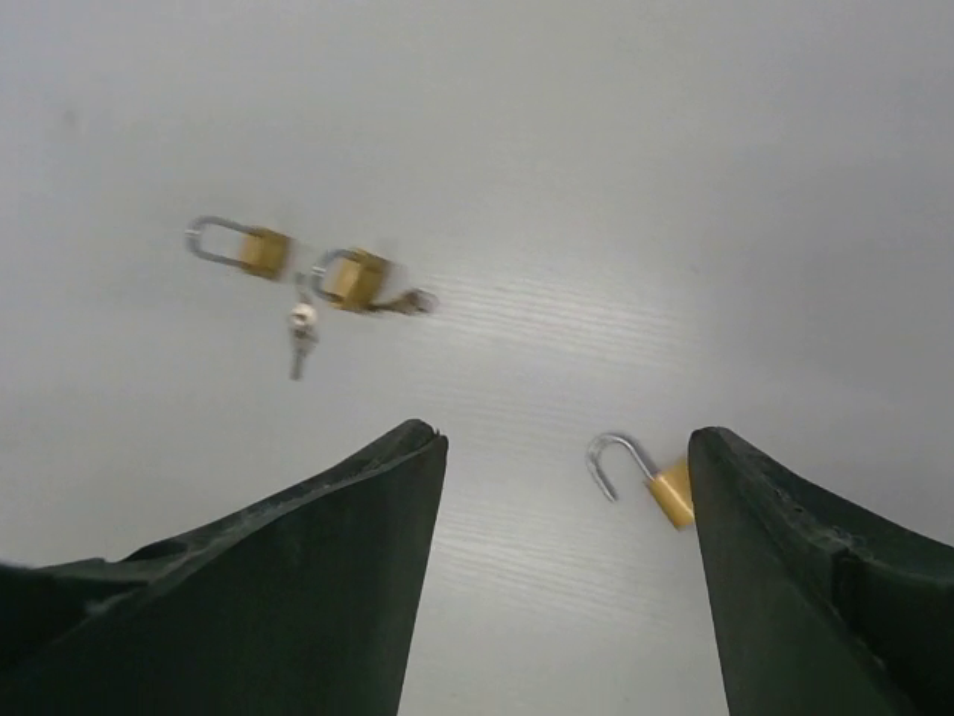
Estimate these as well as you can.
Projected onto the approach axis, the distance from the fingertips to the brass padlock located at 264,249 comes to 0.212 m.
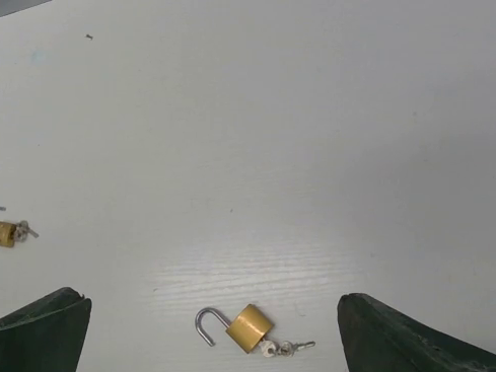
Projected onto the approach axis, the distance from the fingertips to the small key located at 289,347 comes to 0.106 m.
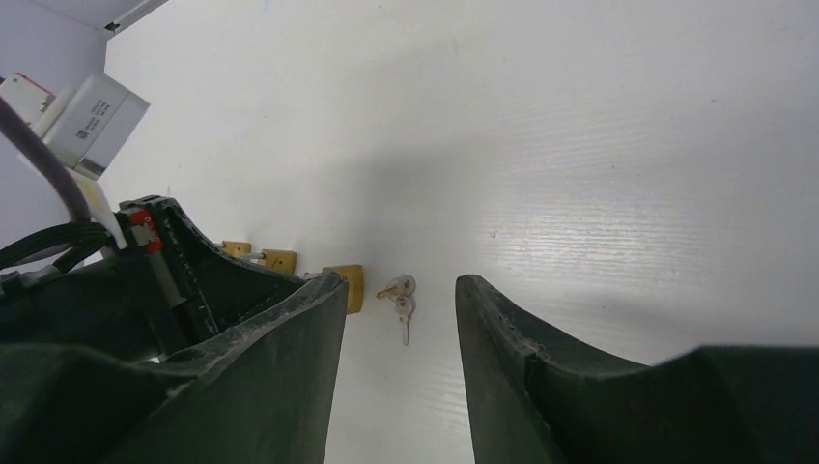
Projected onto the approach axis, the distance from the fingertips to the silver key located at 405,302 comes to 0.069 m.
